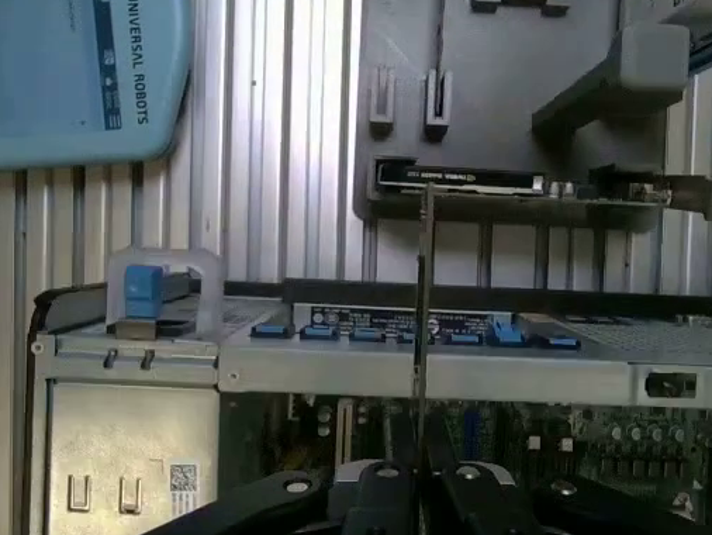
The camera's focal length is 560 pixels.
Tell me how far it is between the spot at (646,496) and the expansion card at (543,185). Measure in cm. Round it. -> 22
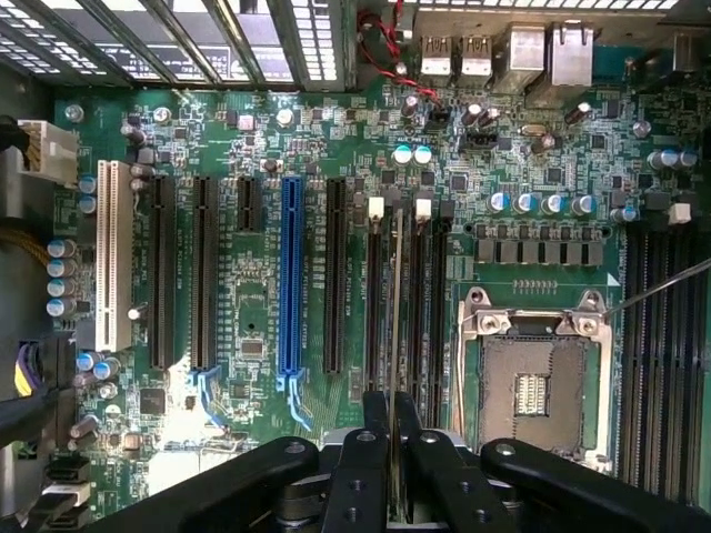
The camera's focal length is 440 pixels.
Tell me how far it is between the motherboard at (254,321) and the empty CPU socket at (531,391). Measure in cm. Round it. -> 14
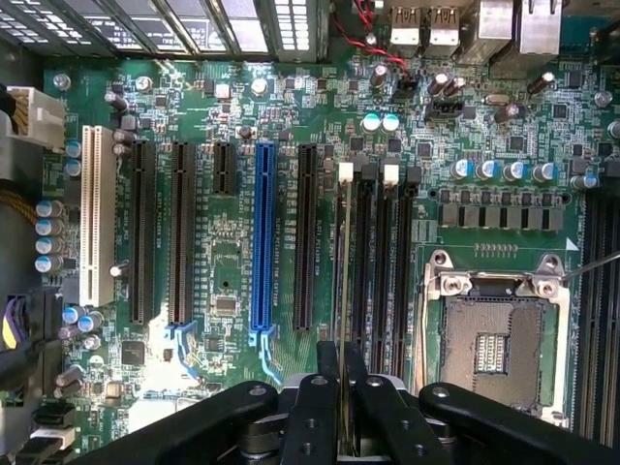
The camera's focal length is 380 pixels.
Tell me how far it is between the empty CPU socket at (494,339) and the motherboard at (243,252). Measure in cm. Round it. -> 13
